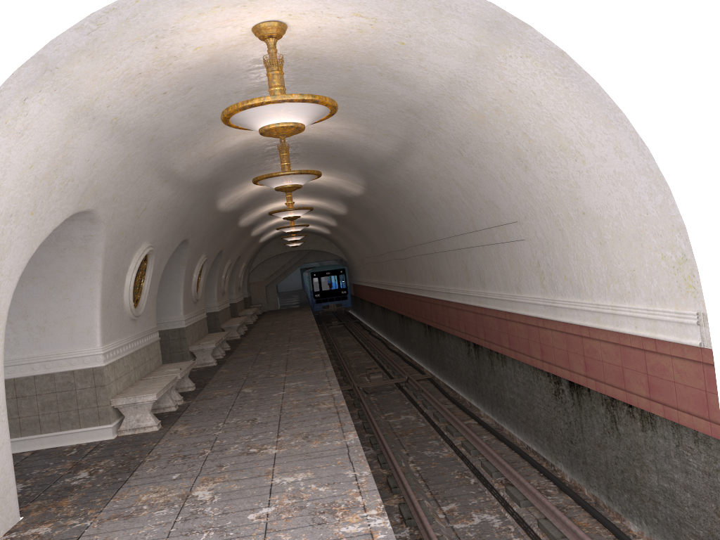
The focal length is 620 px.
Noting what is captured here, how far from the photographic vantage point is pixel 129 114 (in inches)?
234

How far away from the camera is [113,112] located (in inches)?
223

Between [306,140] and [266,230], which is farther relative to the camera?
[266,230]

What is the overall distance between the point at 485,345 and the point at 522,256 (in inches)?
108

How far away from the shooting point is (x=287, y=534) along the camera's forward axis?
14.9ft

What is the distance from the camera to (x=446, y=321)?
12.8 metres

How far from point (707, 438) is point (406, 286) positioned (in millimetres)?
12088

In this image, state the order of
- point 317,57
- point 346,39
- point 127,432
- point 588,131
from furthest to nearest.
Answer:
point 127,432, point 317,57, point 346,39, point 588,131

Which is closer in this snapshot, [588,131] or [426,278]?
[588,131]

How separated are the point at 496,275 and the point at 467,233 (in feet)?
3.29

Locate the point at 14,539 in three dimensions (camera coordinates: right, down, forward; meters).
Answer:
(-2.83, 2.21, 5.10)

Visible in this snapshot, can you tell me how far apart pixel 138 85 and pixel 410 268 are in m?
10.9

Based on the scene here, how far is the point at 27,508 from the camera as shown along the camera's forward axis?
5862 mm

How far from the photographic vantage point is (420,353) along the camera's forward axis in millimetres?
16711

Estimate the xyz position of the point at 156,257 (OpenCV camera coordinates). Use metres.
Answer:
(-3.56, -0.22, 10.91)

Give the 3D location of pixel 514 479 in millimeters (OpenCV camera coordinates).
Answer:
(1856, 2523, 7497)

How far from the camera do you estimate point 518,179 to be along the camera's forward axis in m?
6.82

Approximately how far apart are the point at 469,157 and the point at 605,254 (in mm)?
2360

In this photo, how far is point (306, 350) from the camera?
49.4ft

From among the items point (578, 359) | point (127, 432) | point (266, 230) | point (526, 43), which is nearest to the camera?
point (526, 43)

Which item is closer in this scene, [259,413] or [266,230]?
[259,413]

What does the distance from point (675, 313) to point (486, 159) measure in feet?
9.78

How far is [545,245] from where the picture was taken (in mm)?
7037
